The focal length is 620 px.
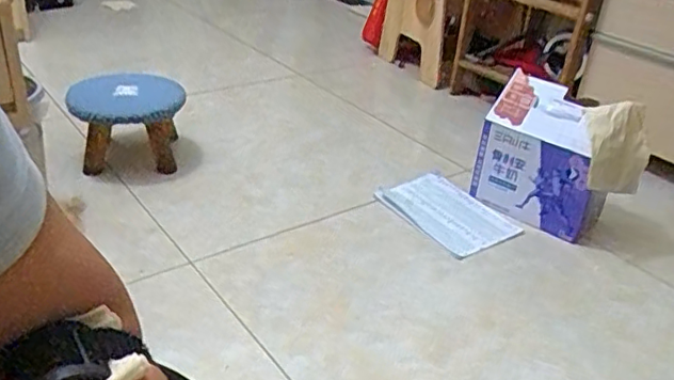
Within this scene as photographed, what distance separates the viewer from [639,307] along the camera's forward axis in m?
1.23

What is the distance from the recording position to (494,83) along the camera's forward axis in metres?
1.94

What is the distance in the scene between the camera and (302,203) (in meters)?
1.48

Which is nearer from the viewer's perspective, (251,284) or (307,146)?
(251,284)

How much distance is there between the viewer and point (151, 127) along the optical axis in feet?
4.97

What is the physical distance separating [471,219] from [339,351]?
0.55 m

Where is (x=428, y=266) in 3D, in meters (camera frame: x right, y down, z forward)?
(0.186, 0.156, 1.267)

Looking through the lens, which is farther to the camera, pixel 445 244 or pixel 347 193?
pixel 347 193

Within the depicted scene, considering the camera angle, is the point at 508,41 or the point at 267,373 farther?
the point at 508,41

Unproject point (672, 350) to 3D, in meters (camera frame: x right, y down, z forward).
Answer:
(0.610, 0.292, 1.129)

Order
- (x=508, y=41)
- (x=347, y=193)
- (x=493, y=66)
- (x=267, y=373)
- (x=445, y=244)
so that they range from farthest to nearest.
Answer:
1. (x=508, y=41)
2. (x=493, y=66)
3. (x=347, y=193)
4. (x=445, y=244)
5. (x=267, y=373)

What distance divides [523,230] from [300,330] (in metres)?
0.60

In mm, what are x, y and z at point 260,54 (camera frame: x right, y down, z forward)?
(-320, -566, 2602)

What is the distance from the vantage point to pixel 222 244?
131.7 cm

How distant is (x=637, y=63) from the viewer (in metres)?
1.42

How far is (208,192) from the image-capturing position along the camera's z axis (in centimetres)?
150.2

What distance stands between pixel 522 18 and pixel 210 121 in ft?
3.34

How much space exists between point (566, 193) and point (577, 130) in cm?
13.9

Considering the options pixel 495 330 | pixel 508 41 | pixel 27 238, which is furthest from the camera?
pixel 508 41

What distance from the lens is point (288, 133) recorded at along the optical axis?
1768 millimetres

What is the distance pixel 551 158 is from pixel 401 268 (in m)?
0.41

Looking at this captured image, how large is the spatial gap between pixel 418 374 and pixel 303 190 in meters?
0.62

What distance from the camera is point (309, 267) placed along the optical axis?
1274 millimetres
